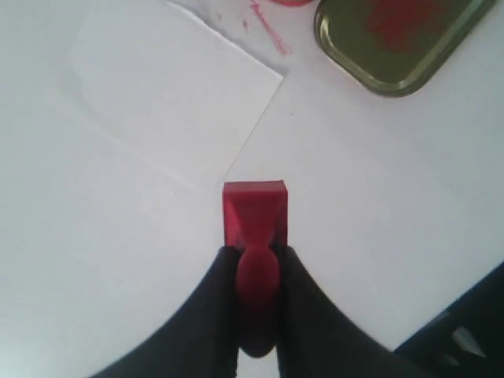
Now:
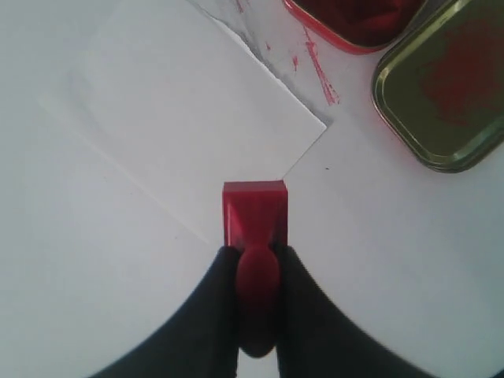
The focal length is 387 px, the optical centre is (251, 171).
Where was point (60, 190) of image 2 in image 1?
[74, 171]
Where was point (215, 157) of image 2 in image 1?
[192, 121]
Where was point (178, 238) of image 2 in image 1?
[174, 195]
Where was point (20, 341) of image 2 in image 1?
[67, 297]
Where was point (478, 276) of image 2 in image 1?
[448, 189]
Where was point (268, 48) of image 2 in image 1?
[219, 17]
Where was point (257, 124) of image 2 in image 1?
[222, 86]
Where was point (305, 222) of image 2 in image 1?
[279, 165]
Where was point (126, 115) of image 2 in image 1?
[113, 99]
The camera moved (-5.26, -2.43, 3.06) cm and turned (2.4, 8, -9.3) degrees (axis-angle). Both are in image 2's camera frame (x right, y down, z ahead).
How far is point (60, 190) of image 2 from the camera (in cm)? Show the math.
Match in image 1: (74, 171)
Lens distortion: small
Corrected for the turn = (74, 171) rotated by (-2.4, -8, 9.3) degrees = (5, 152)
Shift in x = 5 − 60 = -55 px
Pixels from centre = 5 − 251 = -246 px
Depth = (focal length × move right − pixels from centre × move ahead) ÷ shift = (387 × (-5.26) − (-246) × 3.06) ÷ (-55) = (-2035.62 − (-752.76)) ÷ (-55) = -1282.86 ÷ (-55) = 23.3 cm
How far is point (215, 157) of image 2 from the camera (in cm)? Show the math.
Match in image 1: (192, 121)
Lens distortion: small
Corrected for the turn = (192, 121) rotated by (-2.4, -8, 9.3) degrees = (144, 123)
Shift in x = 144 − 215 = -71 px
Pixels from centre = 144 − 251 = -107 px
Depth = (focal length × move right − pixels from centre × move ahead) ÷ shift = (387 × (-5.26) − (-107) × 3.06) ÷ (-71) = (-2035.62 − (-327.42)) ÷ (-71) = -1708.2 ÷ (-71) = 24.1 cm
